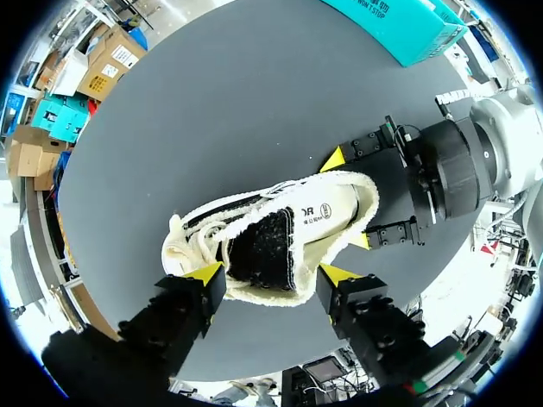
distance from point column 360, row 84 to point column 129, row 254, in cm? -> ~47.1 cm
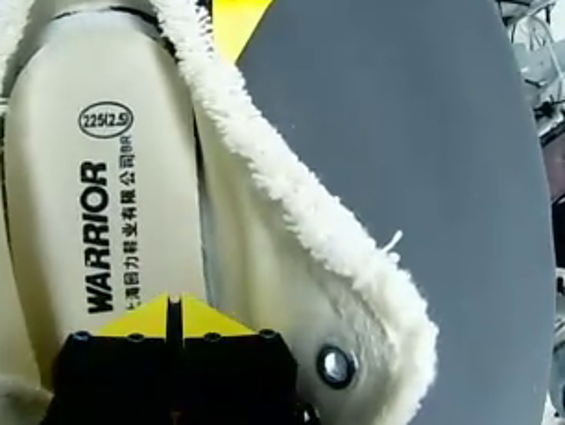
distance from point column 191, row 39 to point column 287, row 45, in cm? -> ~7.1 cm
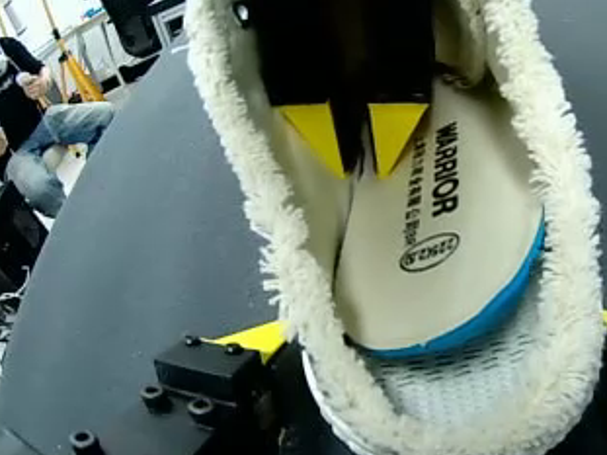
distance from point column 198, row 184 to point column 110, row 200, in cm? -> ~7.4 cm
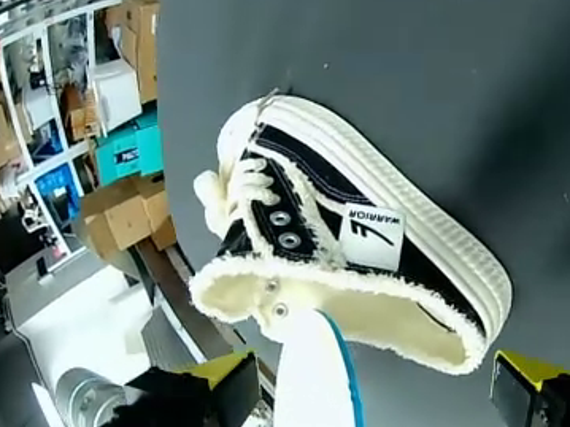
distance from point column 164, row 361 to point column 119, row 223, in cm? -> ~127.4 cm
